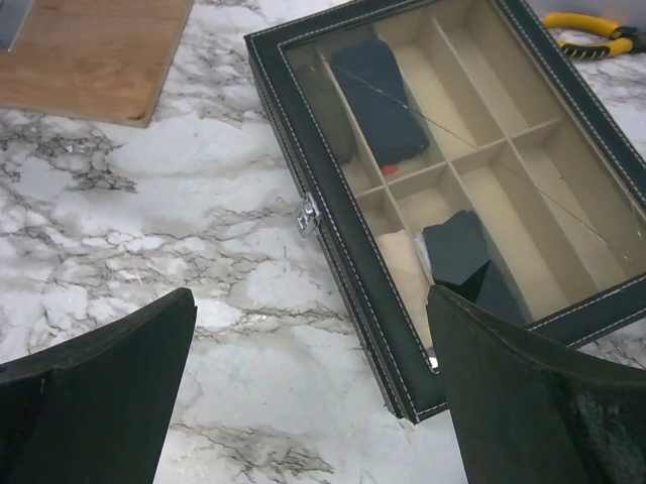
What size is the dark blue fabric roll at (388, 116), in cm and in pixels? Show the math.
Physical span ≈ 11.7 cm
Endpoints: (354, 45), (409, 158)
Span in the image = √((409 − 354)² + (158 − 45)²) = 126 px
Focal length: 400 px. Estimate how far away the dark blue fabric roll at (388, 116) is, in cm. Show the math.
Distance from the camera = focal length × physical span ÷ span in the image = 400 × 11.7 ÷ 126 = 37.1 cm
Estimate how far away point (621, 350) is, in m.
0.331
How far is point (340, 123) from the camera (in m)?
0.343
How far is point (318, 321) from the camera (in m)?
0.345
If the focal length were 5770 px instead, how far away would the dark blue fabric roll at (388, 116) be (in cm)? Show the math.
Distance from the camera = focal length × physical span ÷ span in the image = 5770 × 11.7 ÷ 126 = 535.8 cm
